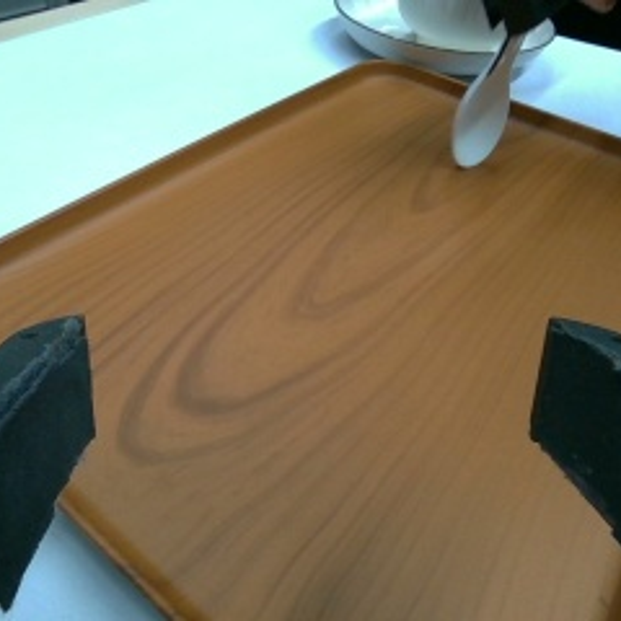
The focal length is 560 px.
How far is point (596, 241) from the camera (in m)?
0.296
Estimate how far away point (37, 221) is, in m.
0.261
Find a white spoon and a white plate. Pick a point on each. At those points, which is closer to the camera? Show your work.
White spoon: pixel (487, 99), depth ≈ 31.9 cm
White plate: pixel (407, 47), depth ≈ 42.1 cm
Compare the depths: 31.9 < 42.1
Closer: white spoon
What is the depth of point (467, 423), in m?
0.211
